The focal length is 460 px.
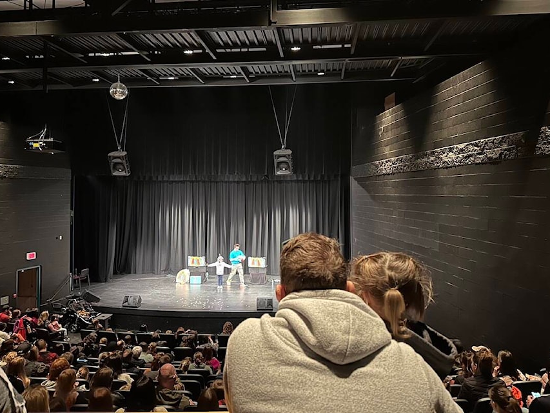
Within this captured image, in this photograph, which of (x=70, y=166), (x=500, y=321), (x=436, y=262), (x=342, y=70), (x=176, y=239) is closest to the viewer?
(x=500, y=321)

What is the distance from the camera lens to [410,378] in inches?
45.8

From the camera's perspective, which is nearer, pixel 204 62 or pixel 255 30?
pixel 255 30

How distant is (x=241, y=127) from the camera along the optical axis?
1555 cm

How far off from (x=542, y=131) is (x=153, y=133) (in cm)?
1264

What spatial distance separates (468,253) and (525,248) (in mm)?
1330

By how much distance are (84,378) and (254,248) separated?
11.9m

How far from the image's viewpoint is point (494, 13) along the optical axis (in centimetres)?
610

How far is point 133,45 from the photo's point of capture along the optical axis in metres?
8.21

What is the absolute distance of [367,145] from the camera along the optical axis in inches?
478

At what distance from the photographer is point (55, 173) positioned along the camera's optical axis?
44.6ft

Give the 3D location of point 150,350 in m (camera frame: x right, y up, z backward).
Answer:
(-1.87, -2.17, -6.97)

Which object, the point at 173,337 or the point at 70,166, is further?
the point at 70,166

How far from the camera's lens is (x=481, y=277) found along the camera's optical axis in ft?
22.6

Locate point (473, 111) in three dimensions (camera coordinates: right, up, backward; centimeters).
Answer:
(299, 142, -702)

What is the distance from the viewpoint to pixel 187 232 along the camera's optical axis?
17.5 metres

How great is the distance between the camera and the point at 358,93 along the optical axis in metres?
13.1

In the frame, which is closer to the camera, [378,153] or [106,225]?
[378,153]

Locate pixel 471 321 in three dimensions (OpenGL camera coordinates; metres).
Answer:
(3.03, -1.78, -7.21)

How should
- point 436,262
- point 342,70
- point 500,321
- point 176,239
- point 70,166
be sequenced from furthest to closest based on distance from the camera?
point 176,239 > point 70,166 > point 342,70 > point 436,262 > point 500,321

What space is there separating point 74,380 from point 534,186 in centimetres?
550

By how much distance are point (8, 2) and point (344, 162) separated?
9.81 meters

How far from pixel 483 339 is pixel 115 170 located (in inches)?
443
